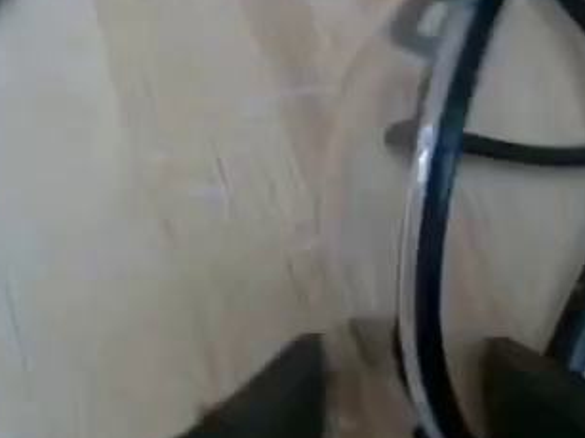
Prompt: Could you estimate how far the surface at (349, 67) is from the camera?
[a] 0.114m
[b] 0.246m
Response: a

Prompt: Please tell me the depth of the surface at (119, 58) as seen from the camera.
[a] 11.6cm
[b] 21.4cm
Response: a

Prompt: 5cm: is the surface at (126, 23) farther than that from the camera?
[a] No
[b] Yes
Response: b

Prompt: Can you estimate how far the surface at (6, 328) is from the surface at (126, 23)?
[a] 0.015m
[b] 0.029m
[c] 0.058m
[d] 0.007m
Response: c

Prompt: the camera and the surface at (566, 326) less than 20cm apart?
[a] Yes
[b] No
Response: a

